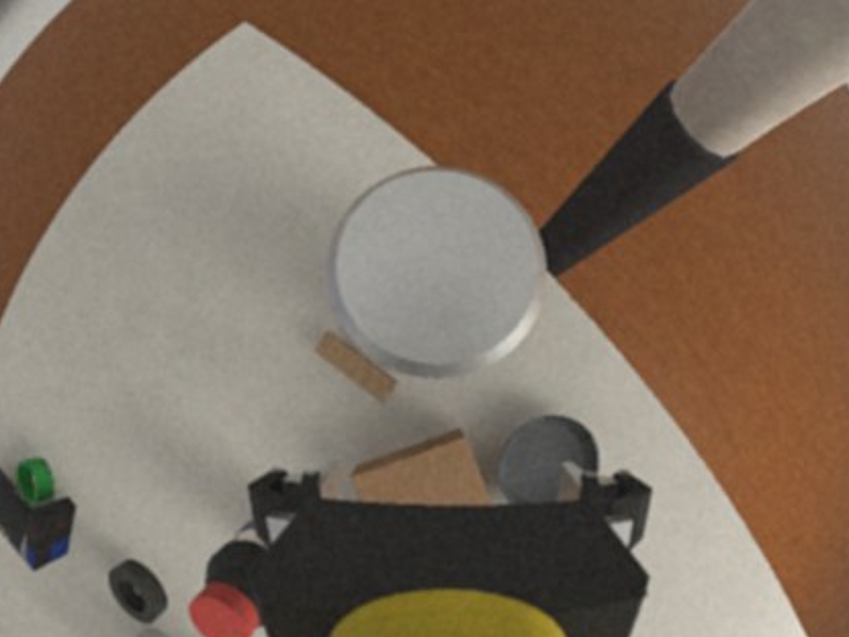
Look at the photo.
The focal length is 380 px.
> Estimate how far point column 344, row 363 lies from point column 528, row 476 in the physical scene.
13.1 centimeters.
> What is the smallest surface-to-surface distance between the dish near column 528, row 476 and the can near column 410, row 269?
5.1 centimeters.
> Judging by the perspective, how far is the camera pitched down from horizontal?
83 degrees.
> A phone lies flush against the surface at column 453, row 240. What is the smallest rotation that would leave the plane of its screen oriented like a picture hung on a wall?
90 degrees.
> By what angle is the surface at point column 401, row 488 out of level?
0 degrees.
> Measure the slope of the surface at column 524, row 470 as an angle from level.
0 degrees.
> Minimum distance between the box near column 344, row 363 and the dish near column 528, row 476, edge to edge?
7.2 centimeters.
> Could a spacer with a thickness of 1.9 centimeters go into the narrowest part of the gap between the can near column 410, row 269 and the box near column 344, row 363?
Nope.
